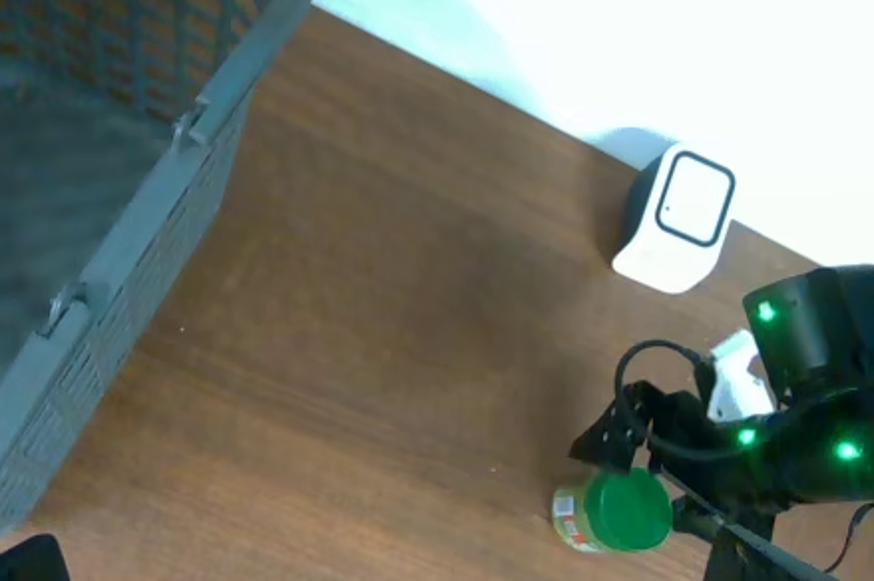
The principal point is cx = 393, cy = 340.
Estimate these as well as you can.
**Give three numbers, x, y, z, in cm: the position of the green lid relative to the camera, with axes x right, y down, z forward.**
(16.7, 11.4, 46.3)

